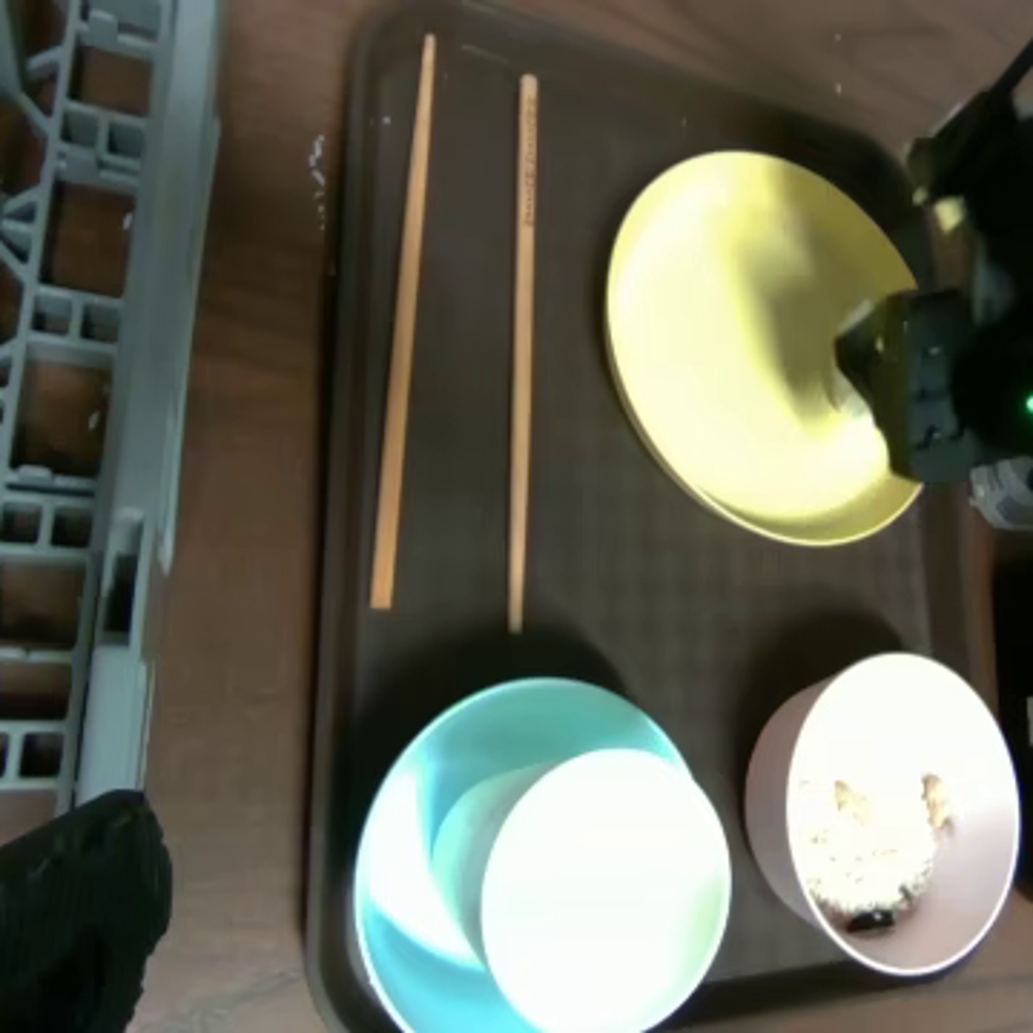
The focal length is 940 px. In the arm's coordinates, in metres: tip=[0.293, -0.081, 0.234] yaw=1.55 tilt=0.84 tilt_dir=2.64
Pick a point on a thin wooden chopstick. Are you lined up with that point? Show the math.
Thin wooden chopstick: at (423, 98)
Spot straight below the gripper: (258, 793)
Gap right in the picture ≈ 0.033 m
Gap up in the picture ≈ 0.272 m
Picture right, in the arm's axes = (cos(yaw), sin(yaw)) = (cos(1.55), sin(1.55)) = (0.021, 1.000)
Picture up, in the arm's axes = (-sin(yaw), cos(yaw)) = (-1.000, 0.021)
Move = gap right × picture right + gap up × picture up = 0.033 × (0.021, 1.000) + 0.272 × (-1.000, 0.021) = (-0.271, 0.039) m
Target = tip + move = (0.293, -0.081) + (-0.271, 0.039) = (0.022, -0.042) m
Length of the move = √((-0.271)² + 0.039²) = 0.274 m
Lined up (within 0.02 m)? 0.274 ≥ 0.02, so no
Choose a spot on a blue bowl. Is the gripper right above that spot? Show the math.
Blue bowl: at (546, 718)
Spot straight below the gripper: (258, 793)
Gap right in the picture ≈ 0.079 m
Gap up in the picture ≈ 0.026 m
Picture right, in the arm's axes = (cos(yaw), sin(yaw)) = (cos(1.55), sin(1.55)) = (0.021, 1.000)
Picture up, in the arm's axes = (-sin(yaw), cos(yaw)) = (-1.000, 0.021)
Move = gap right × picture right + gap up × picture up = 0.079 × (0.021, 1.000) + 0.026 × (-1.000, 0.021) = (-0.024, 0.080) m
Target = tip + move = (0.293, -0.081) + (-0.024, 0.080) = (0.269, -0.001) m
Length of the move = √((-0.024)² + 0.080²) = 0.084 m
Lined up (within 0.02 m)? 0.084 ≥ 0.02, so no
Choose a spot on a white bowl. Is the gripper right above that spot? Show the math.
White bowl: at (896, 715)
Spot straight below the gripper: (258, 793)
Gap right in the picture ≈ 0.255 m
Gap up in the picture ≈ 0.033 m
Picture right, in the arm's axes = (cos(yaw), sin(yaw)) = (cos(1.55), sin(1.55)) = (0.021, 1.000)
Picture up, in the arm's axes = (-sin(yaw), cos(yaw)) = (-1.000, 0.021)
Move = gap right × picture right + gap up × picture up = 0.255 × (0.021, 1.000) + 0.033 × (-1.000, 0.021) = (-0.028, 0.256) m
Target = tip + move = (0.293, -0.081) + (-0.028, 0.256) = (0.265, 0.175) m
Length of the move = √((-0.028)² + 0.256²) = 0.258 m
Lined up (within 0.02 m)? 0.258 ≥ 0.02, so no
